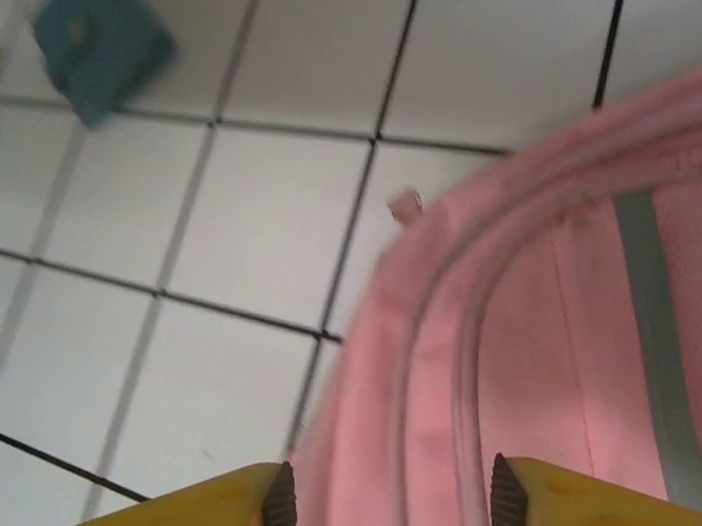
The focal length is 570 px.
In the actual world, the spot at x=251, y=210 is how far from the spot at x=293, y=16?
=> About 0.115 m
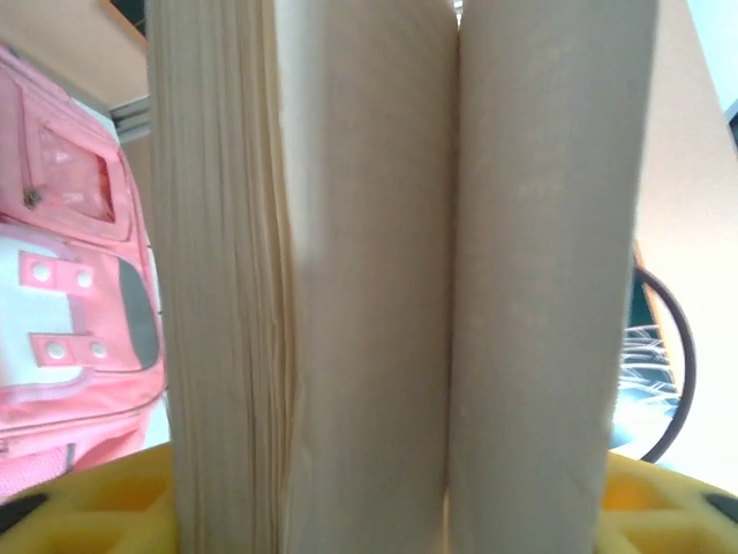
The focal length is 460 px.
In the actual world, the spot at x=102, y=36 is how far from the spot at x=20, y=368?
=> About 0.455 m
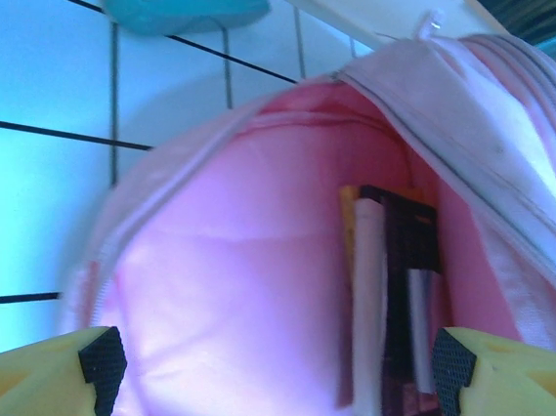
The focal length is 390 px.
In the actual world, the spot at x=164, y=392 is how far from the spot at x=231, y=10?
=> About 0.290 m
